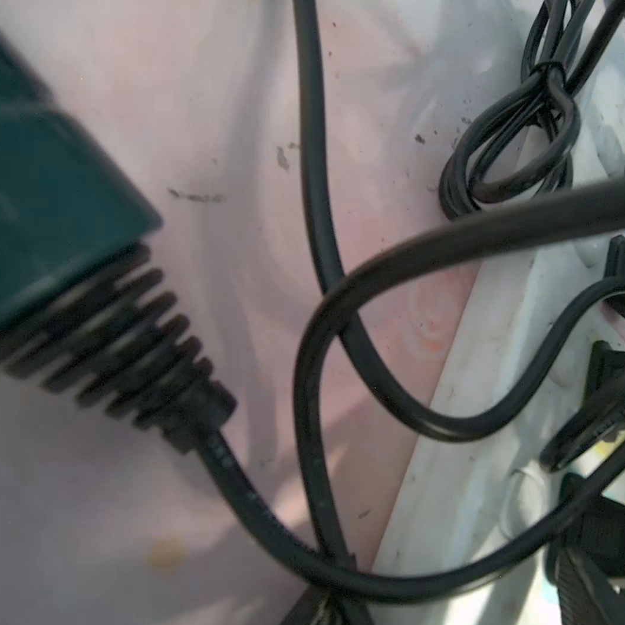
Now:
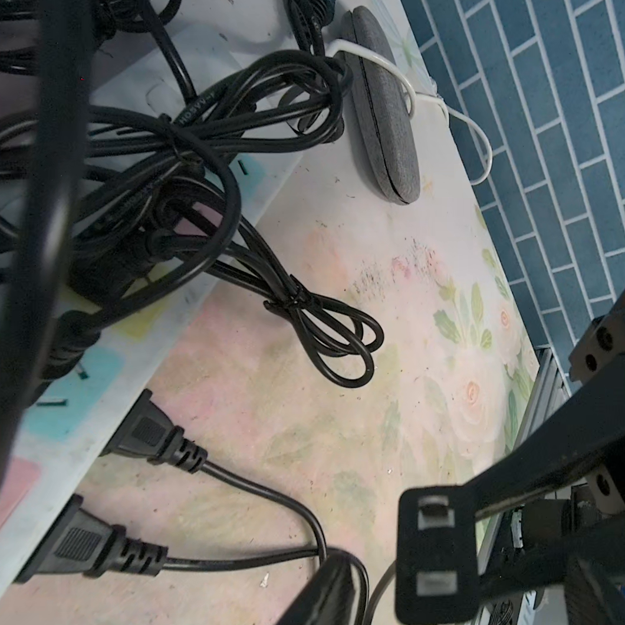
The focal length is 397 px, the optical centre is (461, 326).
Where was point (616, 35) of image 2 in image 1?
out of view
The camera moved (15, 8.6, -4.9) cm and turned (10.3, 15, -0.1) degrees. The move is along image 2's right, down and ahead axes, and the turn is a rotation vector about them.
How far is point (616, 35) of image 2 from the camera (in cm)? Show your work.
Match in image 1: out of view, so can't triangulate
Estimated depth ≈ 46.6 cm
